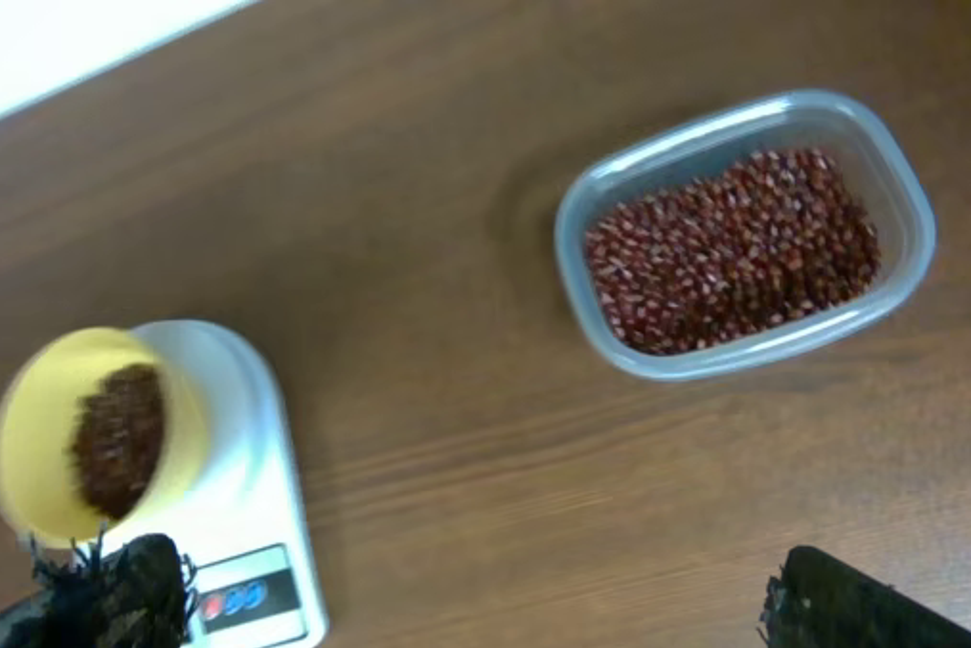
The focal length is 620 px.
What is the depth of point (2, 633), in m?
0.06
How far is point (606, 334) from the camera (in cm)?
29.5
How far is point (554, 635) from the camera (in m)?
0.34
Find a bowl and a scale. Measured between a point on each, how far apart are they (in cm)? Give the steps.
Bowl: at (799, 117), depth ~ 30.2 cm
Scale: at (236, 524), depth ~ 37.2 cm
Difference in the image plane ~ 37.4 cm
Depth difference = 37.2 - 30.2 = 7.0 cm
Total distance = sqrt(difference in the image plane**2 + depth difference**2) = sqrt(37.4**2 + 7.0**2) = 38.0 cm
